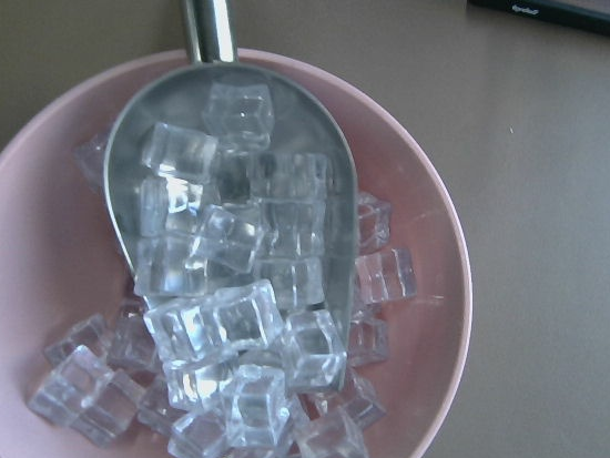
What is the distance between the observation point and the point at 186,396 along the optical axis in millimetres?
212

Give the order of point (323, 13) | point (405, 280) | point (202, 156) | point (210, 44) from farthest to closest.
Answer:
point (323, 13) > point (405, 280) > point (202, 156) > point (210, 44)

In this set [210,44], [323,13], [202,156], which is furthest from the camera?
[323,13]

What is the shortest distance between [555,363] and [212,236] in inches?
8.90

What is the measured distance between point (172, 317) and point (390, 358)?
11.0 centimetres

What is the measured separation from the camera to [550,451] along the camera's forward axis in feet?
0.996

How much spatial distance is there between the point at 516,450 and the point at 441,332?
13.5 cm

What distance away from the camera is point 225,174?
0.214 meters

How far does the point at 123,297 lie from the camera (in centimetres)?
27.3

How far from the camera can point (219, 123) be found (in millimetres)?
207

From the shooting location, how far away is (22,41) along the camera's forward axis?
0.296 m

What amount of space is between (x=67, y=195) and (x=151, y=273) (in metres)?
0.066

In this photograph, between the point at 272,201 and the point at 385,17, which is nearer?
the point at 272,201

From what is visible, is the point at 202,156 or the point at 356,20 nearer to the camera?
the point at 202,156

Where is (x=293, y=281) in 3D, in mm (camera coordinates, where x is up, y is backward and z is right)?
(-21, -211, -5)

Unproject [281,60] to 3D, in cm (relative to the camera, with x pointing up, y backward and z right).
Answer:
(6.7, -20.1, -0.9)

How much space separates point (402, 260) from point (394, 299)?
0.020 m

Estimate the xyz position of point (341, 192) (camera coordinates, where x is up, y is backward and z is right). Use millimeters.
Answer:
(15, -204, 14)

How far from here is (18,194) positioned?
0.212 meters

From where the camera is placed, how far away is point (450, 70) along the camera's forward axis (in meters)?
0.312

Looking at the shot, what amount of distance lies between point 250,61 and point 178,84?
0.030 meters

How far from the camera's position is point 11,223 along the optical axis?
215 millimetres

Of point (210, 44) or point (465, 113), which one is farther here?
point (465, 113)
